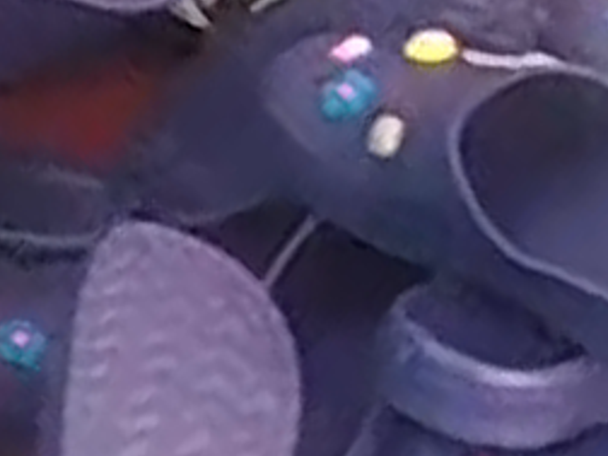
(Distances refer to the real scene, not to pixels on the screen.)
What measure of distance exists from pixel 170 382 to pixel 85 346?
41mm

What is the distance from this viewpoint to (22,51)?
1.078 metres

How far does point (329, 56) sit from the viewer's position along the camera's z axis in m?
0.907

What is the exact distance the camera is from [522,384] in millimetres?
795

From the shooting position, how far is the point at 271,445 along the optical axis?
83.5 cm

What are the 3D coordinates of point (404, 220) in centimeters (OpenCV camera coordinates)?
(4.7, -0.3, 86.6)

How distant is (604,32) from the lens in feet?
3.062

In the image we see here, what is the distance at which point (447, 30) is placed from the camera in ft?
3.050

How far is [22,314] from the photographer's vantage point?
90.5 cm

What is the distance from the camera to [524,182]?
31.67 inches

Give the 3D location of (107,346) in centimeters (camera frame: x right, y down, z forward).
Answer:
(-8.8, 5.3, 81.2)

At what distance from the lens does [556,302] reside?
814 mm

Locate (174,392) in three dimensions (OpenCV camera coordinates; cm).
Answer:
(-5.7, 7.3, 81.2)
